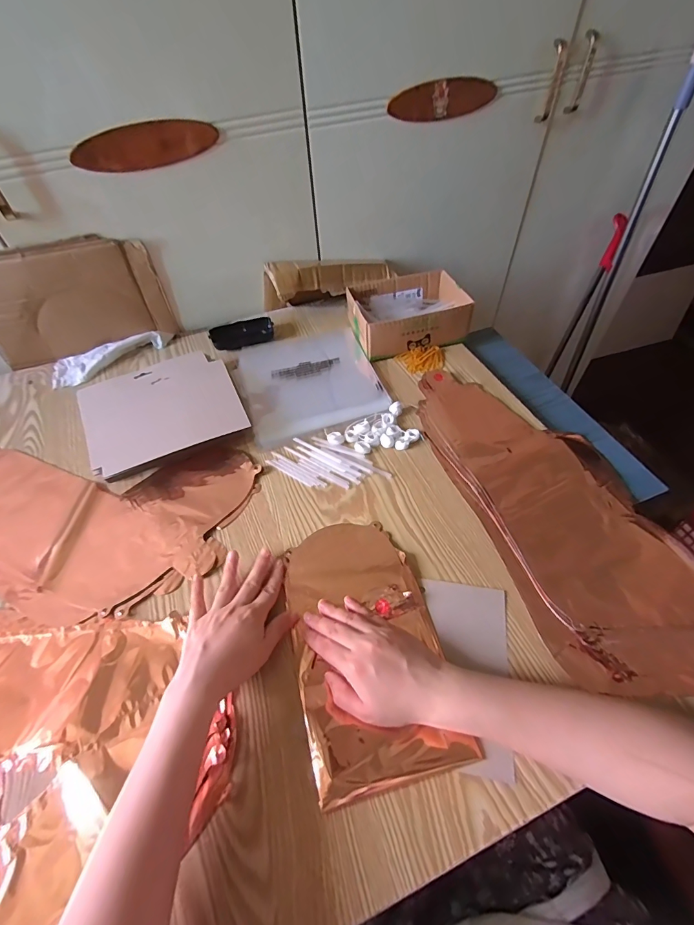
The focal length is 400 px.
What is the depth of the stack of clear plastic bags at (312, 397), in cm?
63.9
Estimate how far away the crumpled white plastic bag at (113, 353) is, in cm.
67.6
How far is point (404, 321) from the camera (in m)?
0.65
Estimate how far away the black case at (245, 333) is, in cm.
71.9
